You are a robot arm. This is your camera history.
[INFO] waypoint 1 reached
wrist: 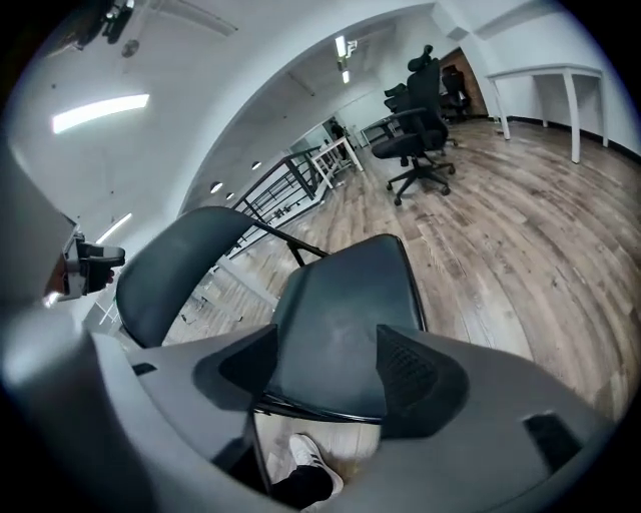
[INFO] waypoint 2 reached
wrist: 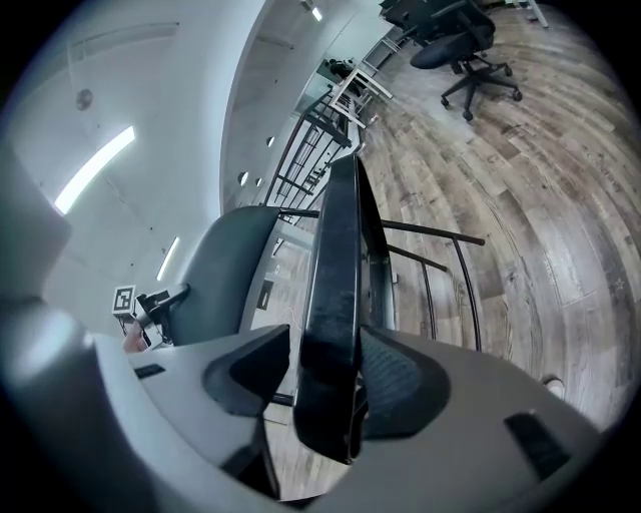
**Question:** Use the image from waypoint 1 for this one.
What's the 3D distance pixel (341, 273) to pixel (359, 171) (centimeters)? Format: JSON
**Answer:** {"estimate_cm": 306}

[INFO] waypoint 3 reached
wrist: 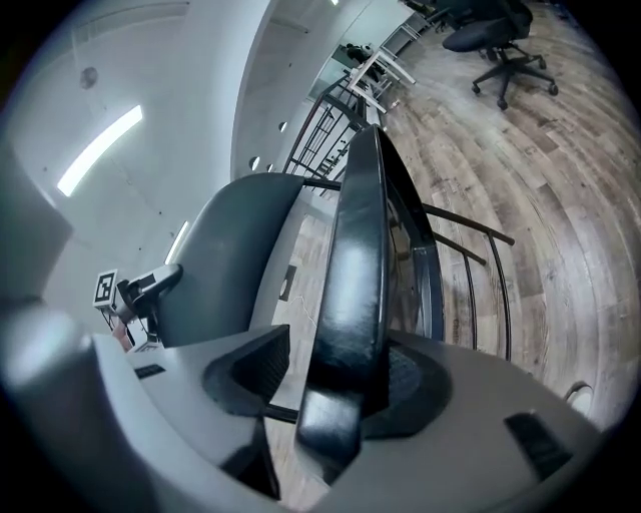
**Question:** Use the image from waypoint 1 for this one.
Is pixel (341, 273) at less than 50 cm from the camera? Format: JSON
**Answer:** {"estimate": true}

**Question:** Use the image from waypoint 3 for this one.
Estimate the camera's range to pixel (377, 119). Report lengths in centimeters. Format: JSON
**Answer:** {"estimate_cm": 187}

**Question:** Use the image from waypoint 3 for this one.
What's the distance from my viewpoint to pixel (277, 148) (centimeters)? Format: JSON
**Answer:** {"estimate_cm": 706}

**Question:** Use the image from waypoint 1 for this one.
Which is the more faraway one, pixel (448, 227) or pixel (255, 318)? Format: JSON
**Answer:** {"estimate": "pixel (255, 318)"}

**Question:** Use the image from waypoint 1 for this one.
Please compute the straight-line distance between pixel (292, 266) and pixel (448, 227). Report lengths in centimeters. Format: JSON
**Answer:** {"estimate_cm": 132}

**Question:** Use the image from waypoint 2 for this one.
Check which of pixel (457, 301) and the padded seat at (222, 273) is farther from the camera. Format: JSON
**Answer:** {"estimate": "pixel (457, 301)"}

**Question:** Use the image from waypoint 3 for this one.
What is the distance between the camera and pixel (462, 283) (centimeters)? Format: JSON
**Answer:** {"estimate_cm": 52}

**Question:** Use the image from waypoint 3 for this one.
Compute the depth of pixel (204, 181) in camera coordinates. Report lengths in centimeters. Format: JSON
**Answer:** {"estimate_cm": 340}

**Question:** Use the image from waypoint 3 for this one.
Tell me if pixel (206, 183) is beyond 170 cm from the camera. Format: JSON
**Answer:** {"estimate": true}

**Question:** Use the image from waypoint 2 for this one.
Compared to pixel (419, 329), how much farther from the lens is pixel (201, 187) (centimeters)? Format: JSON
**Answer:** {"estimate_cm": 255}

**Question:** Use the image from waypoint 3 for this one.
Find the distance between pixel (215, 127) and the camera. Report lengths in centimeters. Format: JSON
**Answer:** {"estimate_cm": 202}

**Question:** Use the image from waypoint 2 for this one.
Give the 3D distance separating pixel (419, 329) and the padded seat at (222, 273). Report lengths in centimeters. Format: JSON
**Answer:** {"estimate_cm": 82}

